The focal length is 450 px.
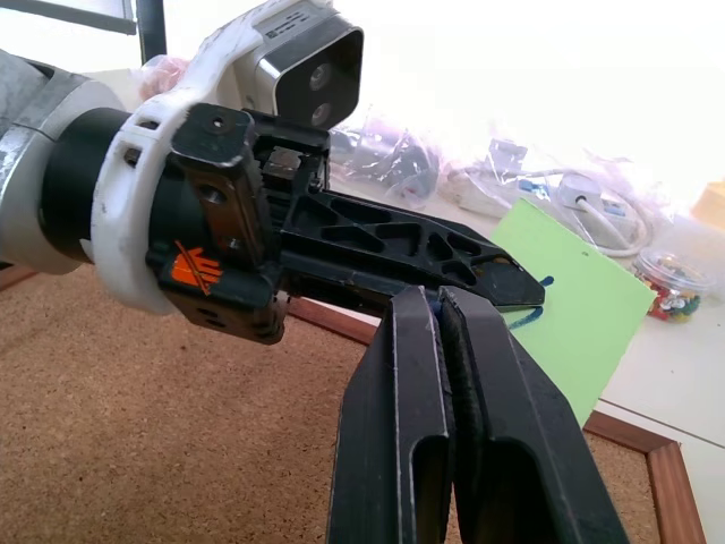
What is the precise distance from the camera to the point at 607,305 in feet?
0.44

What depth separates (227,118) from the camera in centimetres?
9.7

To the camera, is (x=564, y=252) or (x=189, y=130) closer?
(x=189, y=130)

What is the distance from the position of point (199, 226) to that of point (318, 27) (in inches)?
3.01

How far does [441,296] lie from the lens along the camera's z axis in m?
0.09

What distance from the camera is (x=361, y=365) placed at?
0.07 metres

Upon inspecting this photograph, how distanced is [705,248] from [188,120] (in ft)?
1.48

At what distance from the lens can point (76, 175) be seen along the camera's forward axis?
0.11 metres

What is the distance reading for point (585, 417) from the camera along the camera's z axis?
12.2 centimetres

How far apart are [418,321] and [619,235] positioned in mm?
429

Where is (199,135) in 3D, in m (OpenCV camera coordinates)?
(-0.033, -0.029, 0.093)

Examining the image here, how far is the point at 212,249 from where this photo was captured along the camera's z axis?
0.375 feet

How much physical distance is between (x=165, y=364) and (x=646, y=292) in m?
0.21

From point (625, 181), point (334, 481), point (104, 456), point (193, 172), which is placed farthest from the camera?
point (625, 181)

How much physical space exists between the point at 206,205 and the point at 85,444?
0.15 m

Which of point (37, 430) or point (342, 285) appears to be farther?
point (37, 430)

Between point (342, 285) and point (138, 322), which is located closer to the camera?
point (342, 285)

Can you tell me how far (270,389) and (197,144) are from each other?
162 millimetres

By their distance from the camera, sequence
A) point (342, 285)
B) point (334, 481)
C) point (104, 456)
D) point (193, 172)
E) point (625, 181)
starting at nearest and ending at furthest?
point (334, 481) < point (193, 172) < point (342, 285) < point (104, 456) < point (625, 181)

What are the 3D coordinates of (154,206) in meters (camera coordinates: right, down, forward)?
(-0.050, -0.016, 0.110)

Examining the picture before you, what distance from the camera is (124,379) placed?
0.712ft

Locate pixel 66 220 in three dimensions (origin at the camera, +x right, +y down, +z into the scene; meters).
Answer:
(-0.076, -0.013, 0.116)

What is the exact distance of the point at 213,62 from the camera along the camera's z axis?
0.12 metres
